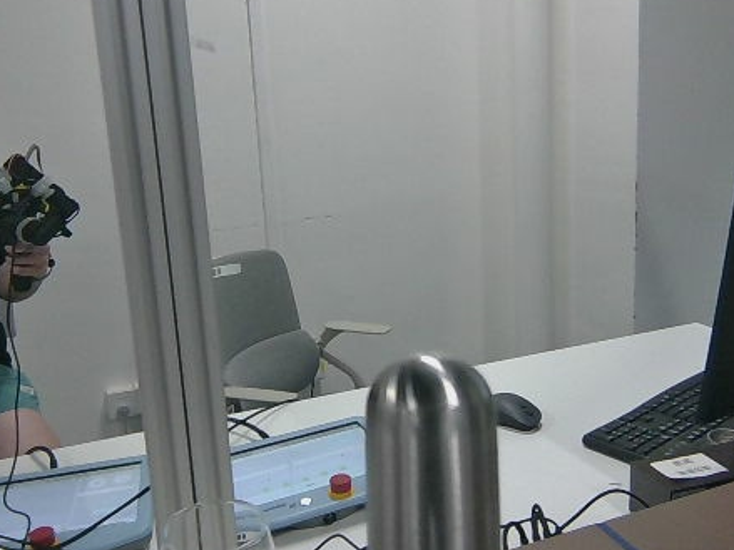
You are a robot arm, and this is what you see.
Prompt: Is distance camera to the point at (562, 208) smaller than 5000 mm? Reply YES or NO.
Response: YES.

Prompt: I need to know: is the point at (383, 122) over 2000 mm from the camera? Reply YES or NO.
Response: YES.

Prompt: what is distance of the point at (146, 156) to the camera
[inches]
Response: 21.6 in.

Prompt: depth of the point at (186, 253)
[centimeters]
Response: 56.4 cm.

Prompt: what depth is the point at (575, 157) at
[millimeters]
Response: 2520 mm.

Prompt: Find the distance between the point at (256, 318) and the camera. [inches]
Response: 83.4 in.

